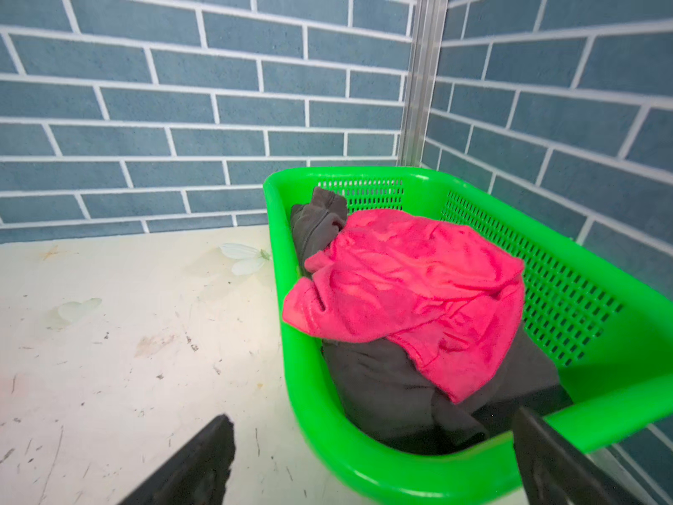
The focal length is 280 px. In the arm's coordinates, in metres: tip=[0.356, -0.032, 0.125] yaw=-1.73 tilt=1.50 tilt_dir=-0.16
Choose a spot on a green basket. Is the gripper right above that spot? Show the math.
Green basket: at (637, 360)
Where the gripper would land: (360, 456)
Error right in the picture ≈ 0.202 m
Error up in the picture ≈ 0.086 m
Picture right, in the arm's axes = (cos(yaw), sin(yaw)) = (cos(-1.73), sin(-1.73)) = (-0.159, -0.987)
Picture up, in the arm's axes = (-sin(yaw), cos(yaw)) = (0.987, -0.159)
Move = error right · picture right + error up · picture up = 0.202 · (-0.159, -0.987) + 0.086 · (0.987, -0.159) = (0.053, -0.213) m
New position = tip + move = (0.356, -0.032) + (0.053, -0.213) = (0.409, -0.245) m
Length of the move = √(0.053² + (-0.213)²) = 0.219 m
Lined up (within 0.02 m)? 0.219 ≥ 0.02, so no
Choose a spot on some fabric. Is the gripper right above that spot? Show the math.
Fabric: at (410, 277)
Where the gripper would land: (360, 456)
Error right in the picture ≈ 0.039 m
Error up in the picture ≈ 0.134 m
Picture right, in the arm's axes = (cos(yaw), sin(yaw)) = (cos(-1.73), sin(-1.73)) = (-0.159, -0.987)
Picture up, in the arm's axes = (-sin(yaw), cos(yaw)) = (0.987, -0.159)
Move = error right · picture right + error up · picture up = 0.039 · (-0.159, -0.987) + 0.134 · (0.987, -0.159) = (0.126, -0.060) m
New position = tip + move = (0.356, -0.032) + (0.126, -0.060) = (0.482, -0.092) m
Length of the move = √(0.126² + (-0.060)²) = 0.140 m
Lined up (within 0.02 m)? 0.140 ≥ 0.02, so no
